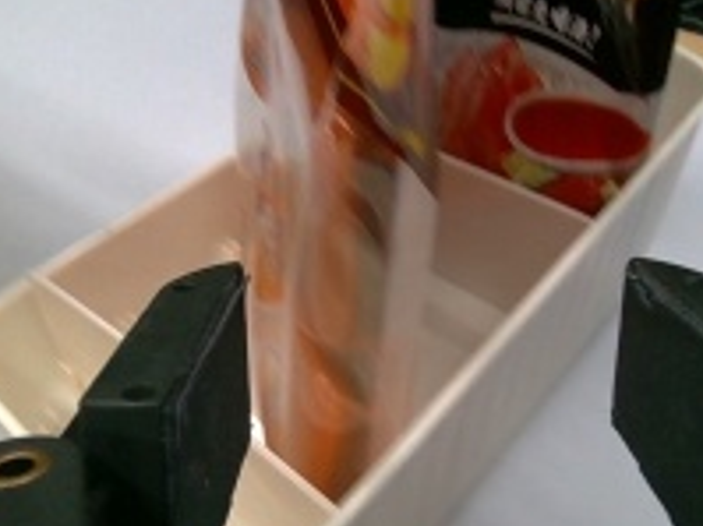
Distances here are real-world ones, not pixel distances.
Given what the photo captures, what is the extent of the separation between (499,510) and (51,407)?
14.9 centimetres

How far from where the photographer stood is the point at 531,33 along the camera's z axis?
23.7 cm

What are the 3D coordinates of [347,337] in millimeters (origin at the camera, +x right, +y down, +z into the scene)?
(-1, 16, 170)

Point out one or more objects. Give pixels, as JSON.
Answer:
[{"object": "box", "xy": [471, 354]}]

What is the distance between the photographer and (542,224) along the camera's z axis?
0.25m

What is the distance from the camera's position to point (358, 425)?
18.0 cm

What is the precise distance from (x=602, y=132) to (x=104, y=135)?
263 millimetres

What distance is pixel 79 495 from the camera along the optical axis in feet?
0.20

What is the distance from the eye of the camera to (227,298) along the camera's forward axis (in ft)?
0.30

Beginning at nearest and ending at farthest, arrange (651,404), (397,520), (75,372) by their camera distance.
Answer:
(651,404), (397,520), (75,372)

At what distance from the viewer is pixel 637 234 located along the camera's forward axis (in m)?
0.24

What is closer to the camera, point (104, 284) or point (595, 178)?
point (595, 178)

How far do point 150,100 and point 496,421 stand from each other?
0.29 metres

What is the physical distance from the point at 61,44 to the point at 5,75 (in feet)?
0.14

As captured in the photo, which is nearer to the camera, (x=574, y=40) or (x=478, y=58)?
(x=574, y=40)

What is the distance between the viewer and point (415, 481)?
0.17 metres

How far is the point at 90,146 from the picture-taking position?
388 mm

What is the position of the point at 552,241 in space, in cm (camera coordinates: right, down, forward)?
(6.7, -0.7, 25.4)
